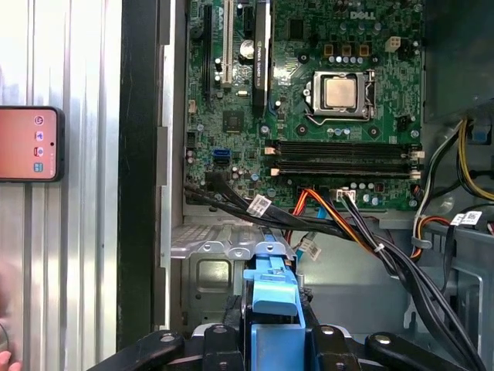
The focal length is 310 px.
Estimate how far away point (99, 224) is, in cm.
33.2
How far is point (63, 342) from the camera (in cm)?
33.5
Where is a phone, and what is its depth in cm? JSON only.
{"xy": [27, 142], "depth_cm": 31.6}
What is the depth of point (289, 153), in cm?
30.6
